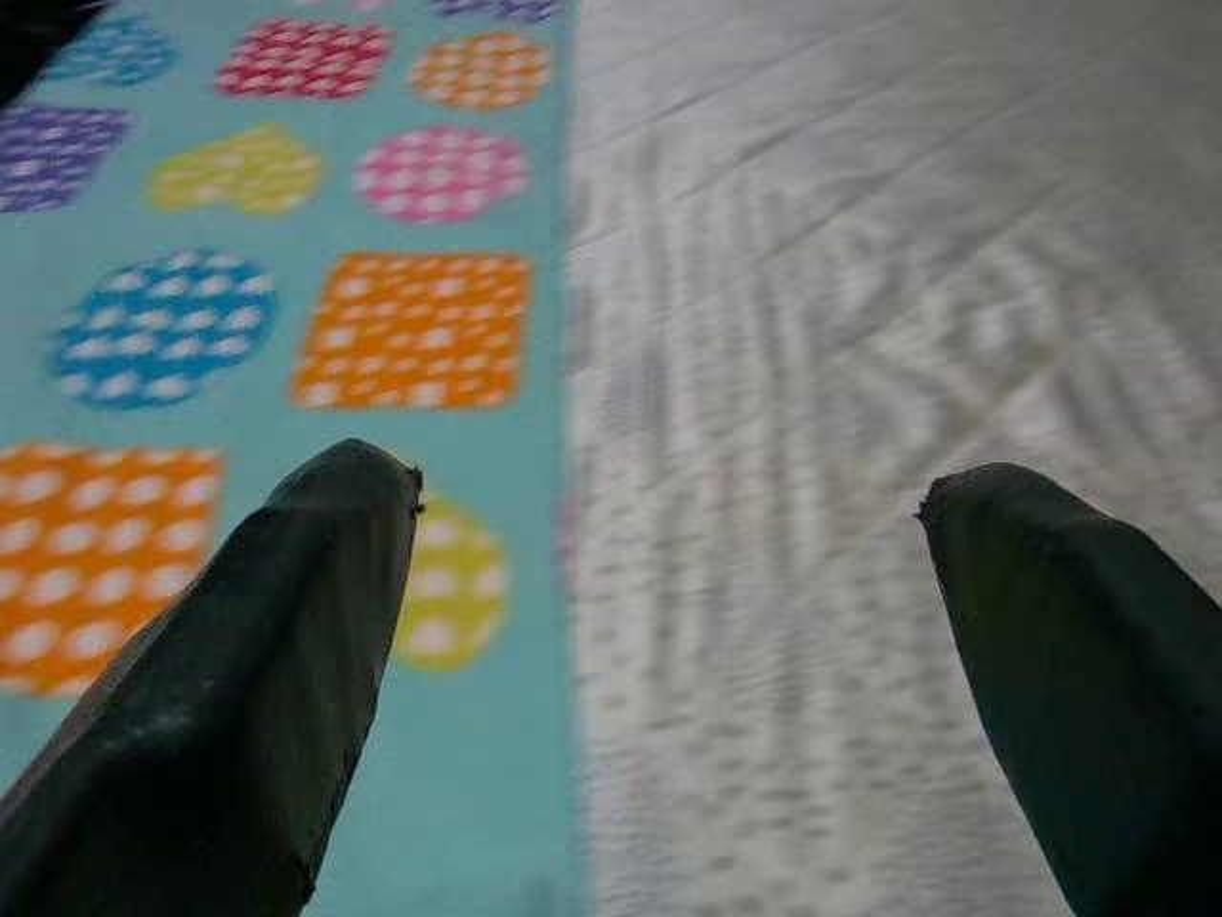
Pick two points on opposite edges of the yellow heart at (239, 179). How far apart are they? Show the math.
Actual size ≈ 11.9 cm
Opposite edges: (159, 207), (314, 155)
Size in the image = sqrt((314 - 159)^2 + (207 - 155)^2) = 163 px
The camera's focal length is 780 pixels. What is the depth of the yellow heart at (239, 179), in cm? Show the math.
Distance = focal length * actual size / size in the image = 780 * 11.9 / 163 = 56.9 cm
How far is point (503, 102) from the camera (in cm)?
67.1
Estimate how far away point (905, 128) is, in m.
0.68
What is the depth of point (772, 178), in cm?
62.5
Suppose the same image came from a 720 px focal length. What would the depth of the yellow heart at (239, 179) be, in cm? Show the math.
Distance = focal length * actual size / size in the image = 720 * 11.9 / 163 = 52.6 cm
